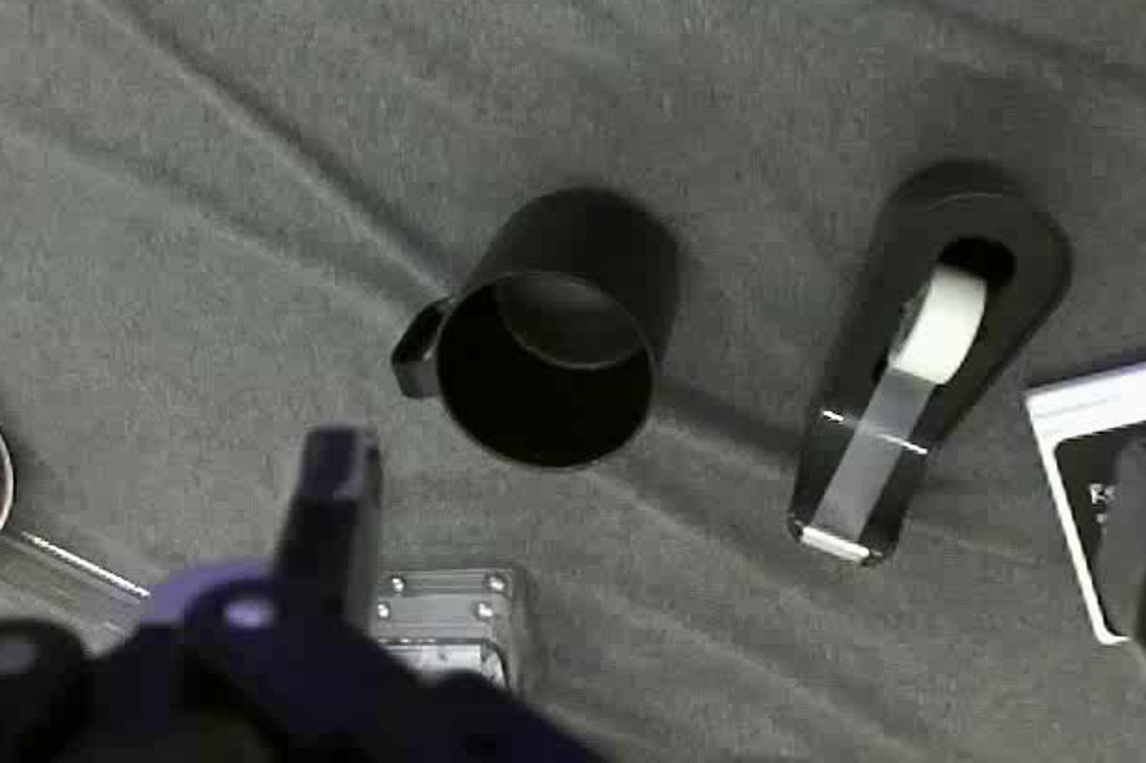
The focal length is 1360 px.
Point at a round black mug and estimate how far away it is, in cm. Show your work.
Location: (534, 347)
Edge pixels: (480, 442), (637, 206)
Size in pixels = √((637 − 480)² + (442 − 206)²) = 283 px
Actual size ≈ 11.8 cm
Distance = focal length × actual size / size in pixels = 1360 × 11.8 / 283 = 56.7 cm
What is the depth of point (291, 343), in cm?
64.1
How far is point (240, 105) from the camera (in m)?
0.593
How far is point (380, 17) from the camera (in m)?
0.561
